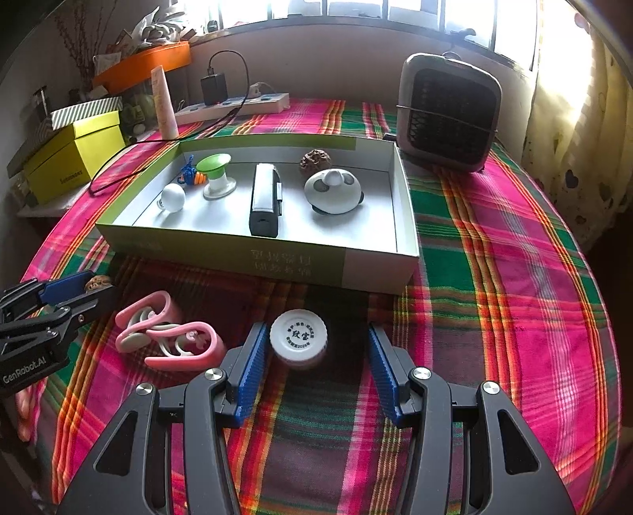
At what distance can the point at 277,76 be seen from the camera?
465 millimetres

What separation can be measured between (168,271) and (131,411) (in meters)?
0.121

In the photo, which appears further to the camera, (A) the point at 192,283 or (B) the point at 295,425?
(A) the point at 192,283

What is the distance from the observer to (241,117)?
370 millimetres

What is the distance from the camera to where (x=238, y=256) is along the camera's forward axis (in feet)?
0.445

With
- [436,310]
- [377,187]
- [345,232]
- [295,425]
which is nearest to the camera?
[295,425]

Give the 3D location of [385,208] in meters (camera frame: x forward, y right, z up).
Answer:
(0.188, 0.058, 0.046)

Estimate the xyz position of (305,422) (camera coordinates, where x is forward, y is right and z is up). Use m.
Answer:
(0.097, -0.004, -0.074)

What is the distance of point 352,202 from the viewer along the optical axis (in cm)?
18.1

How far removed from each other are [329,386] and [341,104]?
496mm

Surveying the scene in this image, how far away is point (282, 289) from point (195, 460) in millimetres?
110

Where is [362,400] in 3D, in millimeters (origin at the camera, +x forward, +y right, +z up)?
(104, 24, -65)

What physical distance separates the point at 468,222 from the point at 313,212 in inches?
5.36

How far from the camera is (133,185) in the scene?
177 mm

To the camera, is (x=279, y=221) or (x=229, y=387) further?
(x=279, y=221)

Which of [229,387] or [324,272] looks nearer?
[229,387]

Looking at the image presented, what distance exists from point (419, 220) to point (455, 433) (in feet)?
0.515

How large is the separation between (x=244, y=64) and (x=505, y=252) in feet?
2.149

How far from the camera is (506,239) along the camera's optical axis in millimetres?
170

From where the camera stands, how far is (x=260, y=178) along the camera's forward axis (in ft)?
0.559

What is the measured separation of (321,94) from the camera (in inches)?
19.22

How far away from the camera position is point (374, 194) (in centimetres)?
20.0

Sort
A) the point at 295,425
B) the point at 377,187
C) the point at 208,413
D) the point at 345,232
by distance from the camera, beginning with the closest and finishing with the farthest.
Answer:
the point at 208,413, the point at 295,425, the point at 345,232, the point at 377,187
